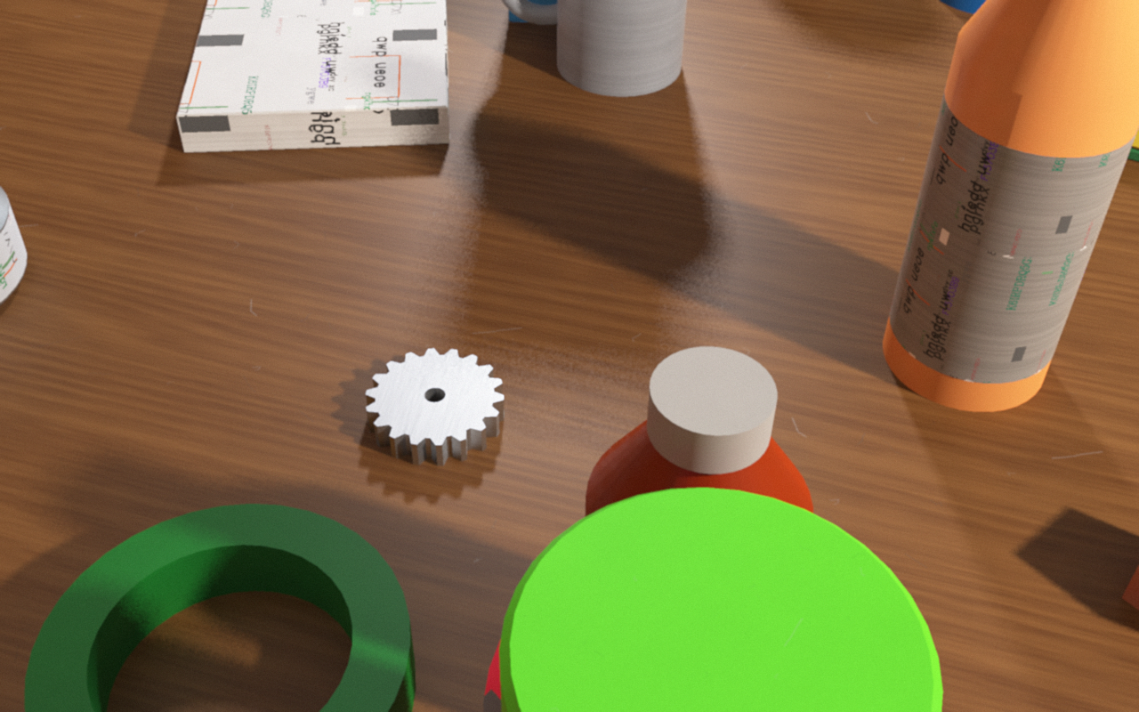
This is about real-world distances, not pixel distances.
Based on this photo, what's the distance between the spot at <755, 587> and the spot at <898, 546>?
=> 20.6 cm
Based on this photo, what's the distance between the gear seen at <435, 407> and the spot at <952, 707>?
=> 20.3 cm
Based on this photo, what's the distance between the spot at <107, 446> and the spot at <1035, 1>?
=> 35.0 cm
Based on this photo, what's the distance between the spot at <795, 711> and the spot at <644, 67>?
=> 46.1 cm
Depth to the spot at <952, 707>, please.
=> 38.3 cm
Which object lies further away from the lens, the spot at <644, 67> or the gear seen at <435, 407>?
=> the spot at <644, 67>
Tell me the distance from the camera to the spot at <107, 446>.
=> 45.8 cm
Can you see whether the spot at <1035, 1> or the spot at <755, 587> is farther from the camera?
=> the spot at <1035, 1>
